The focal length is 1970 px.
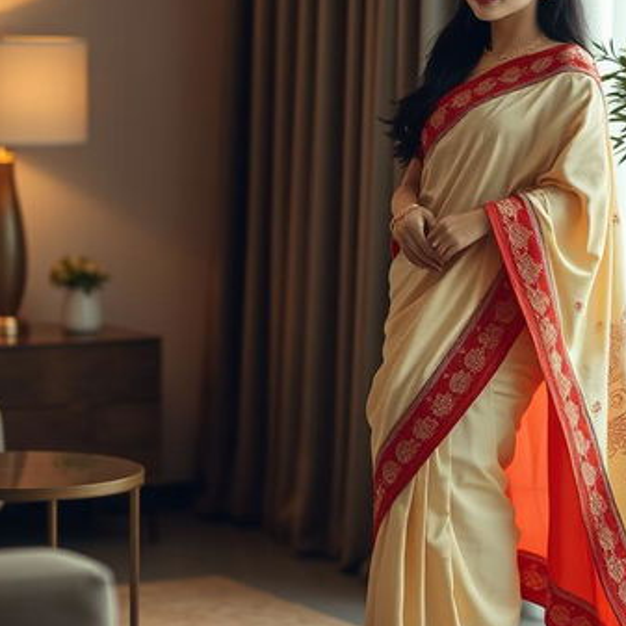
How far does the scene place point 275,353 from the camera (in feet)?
19.5

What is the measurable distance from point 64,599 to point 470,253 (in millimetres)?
1322

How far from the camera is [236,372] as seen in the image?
622 centimetres

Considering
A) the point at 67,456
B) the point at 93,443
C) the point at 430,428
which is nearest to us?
the point at 430,428

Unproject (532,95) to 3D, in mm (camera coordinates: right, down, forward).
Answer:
(401, -398, 3581)

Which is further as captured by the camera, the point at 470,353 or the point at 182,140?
the point at 182,140

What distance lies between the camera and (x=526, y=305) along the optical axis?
138 inches

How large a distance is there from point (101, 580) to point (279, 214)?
3449mm

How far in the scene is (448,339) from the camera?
3547mm

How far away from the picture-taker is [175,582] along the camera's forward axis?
529 centimetres

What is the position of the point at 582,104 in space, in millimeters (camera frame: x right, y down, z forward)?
(489, -378, 3549)

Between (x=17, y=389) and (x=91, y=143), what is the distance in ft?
3.16

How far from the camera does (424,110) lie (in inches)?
147

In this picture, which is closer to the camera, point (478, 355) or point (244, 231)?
point (478, 355)

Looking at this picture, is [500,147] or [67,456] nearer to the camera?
[500,147]

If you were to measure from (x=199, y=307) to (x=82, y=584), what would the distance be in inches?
153

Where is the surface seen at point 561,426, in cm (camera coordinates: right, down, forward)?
(45, 20, 352)

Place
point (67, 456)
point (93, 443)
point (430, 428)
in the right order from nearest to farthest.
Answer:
1. point (430, 428)
2. point (67, 456)
3. point (93, 443)

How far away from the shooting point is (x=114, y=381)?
563 centimetres

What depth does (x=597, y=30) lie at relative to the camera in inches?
186

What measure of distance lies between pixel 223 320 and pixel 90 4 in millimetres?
1060

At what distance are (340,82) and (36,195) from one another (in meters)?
1.04

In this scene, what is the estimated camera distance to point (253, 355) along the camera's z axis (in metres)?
6.03
